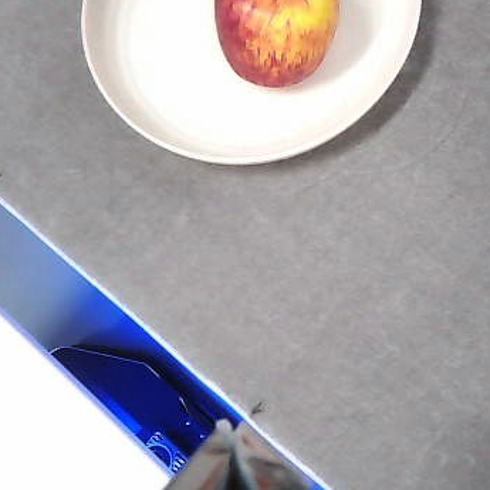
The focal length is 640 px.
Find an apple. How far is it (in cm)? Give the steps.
Position in the image: (277, 29)
Edges: (218, 34), (334, 34)
Size in pixels = 334 - 218 = 116 px
True size ≈ 6.3 cm
Depth = focal length * true size / size in pixels = 640 * 6.3 / 116 = 34.8 cm
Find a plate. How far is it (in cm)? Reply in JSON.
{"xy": [181, 68], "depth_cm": 40.1}
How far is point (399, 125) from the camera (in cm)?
37.9
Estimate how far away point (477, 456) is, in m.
0.34
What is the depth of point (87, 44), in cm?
39.3
